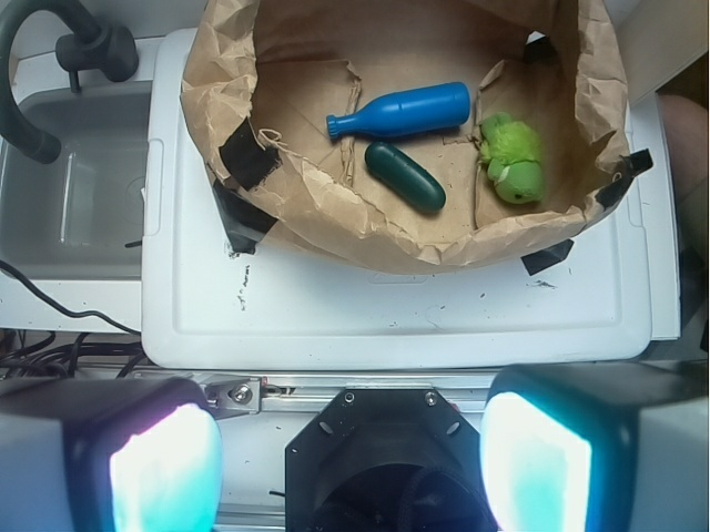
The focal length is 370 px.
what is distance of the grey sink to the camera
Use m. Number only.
0.392
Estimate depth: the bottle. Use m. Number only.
0.272
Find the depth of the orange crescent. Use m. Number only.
not in frame
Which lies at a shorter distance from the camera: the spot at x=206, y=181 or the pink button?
not in the image
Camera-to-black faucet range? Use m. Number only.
0.298
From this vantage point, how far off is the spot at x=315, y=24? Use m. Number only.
0.284
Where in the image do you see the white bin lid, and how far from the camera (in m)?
x=388, y=310, 0.284m
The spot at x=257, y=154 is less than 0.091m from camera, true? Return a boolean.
false
